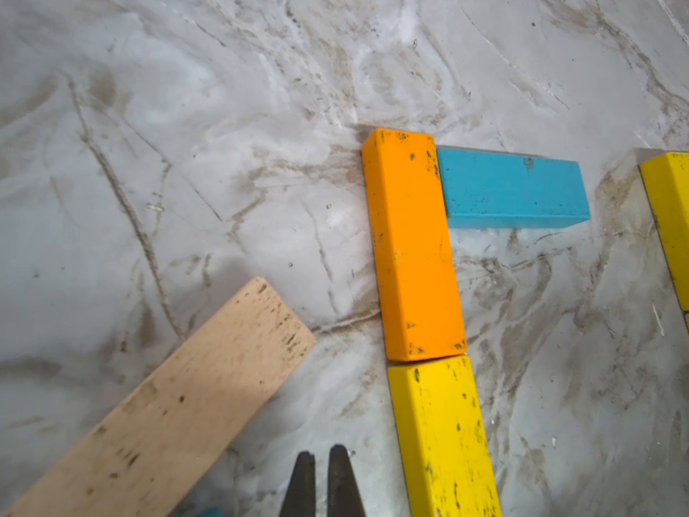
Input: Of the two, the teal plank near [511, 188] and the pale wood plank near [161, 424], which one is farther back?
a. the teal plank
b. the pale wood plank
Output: a
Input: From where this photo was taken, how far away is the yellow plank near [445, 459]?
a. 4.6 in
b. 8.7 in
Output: a
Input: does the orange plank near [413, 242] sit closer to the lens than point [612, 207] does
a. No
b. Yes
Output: b
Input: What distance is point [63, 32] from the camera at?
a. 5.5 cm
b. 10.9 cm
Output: b
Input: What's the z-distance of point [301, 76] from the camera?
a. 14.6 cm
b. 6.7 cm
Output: a
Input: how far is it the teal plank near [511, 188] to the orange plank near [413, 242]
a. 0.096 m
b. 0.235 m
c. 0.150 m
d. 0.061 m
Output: d
